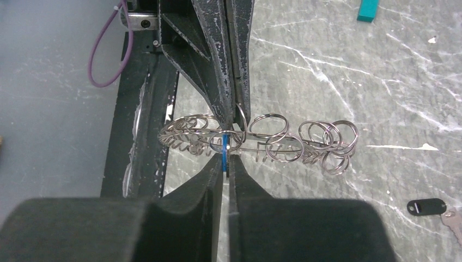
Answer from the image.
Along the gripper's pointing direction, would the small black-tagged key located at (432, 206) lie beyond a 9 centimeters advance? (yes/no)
no
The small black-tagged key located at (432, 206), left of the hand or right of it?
right
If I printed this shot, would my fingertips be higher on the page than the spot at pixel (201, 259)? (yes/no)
yes
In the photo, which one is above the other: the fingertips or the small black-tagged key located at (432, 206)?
the fingertips
